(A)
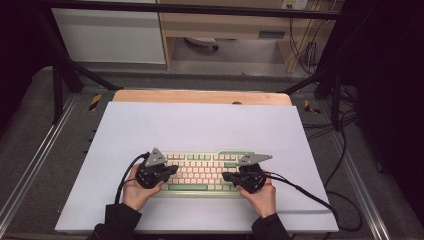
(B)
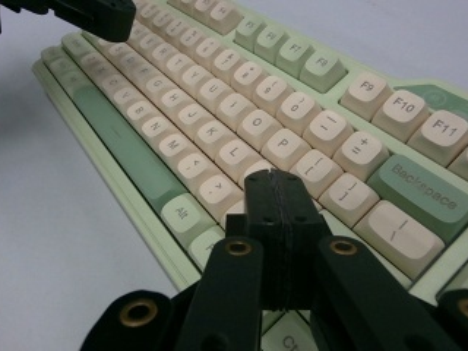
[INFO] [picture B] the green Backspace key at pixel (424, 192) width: 0.018 meters
